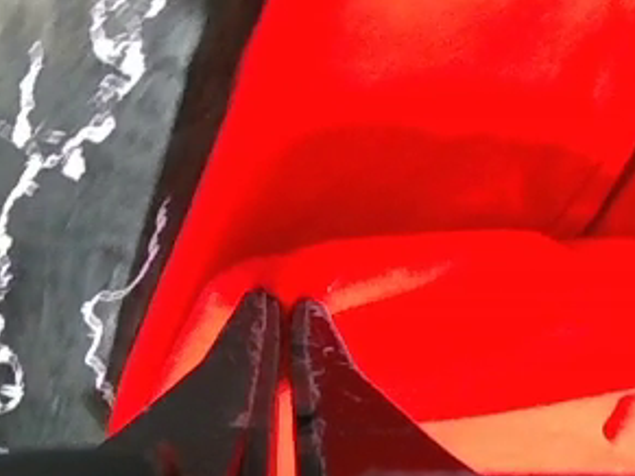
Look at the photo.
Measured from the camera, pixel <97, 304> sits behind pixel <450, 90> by 1.6 inches.
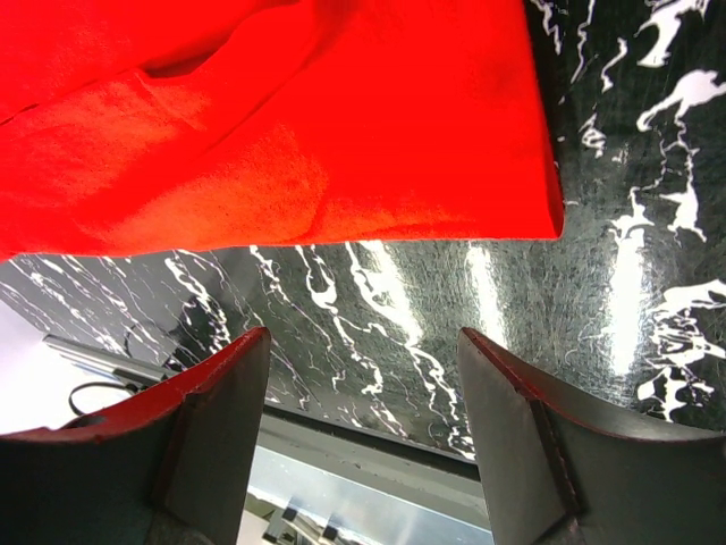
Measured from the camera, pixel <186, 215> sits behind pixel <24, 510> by 7.0 inches.
